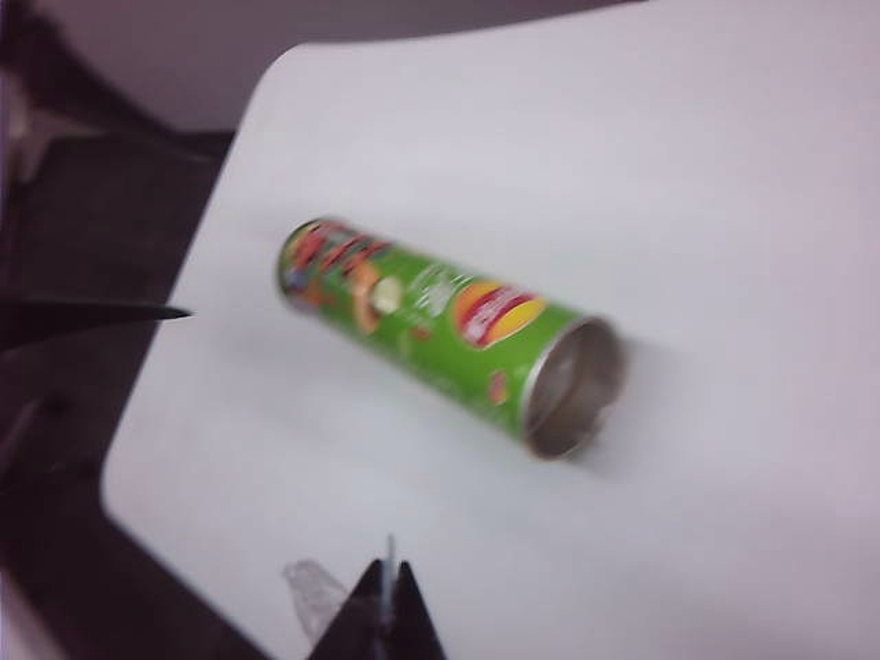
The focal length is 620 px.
To center on the green chips can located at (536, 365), the arm must translate right.
The approach-axis offset between the TCP and the green chips can is 146 millimetres.
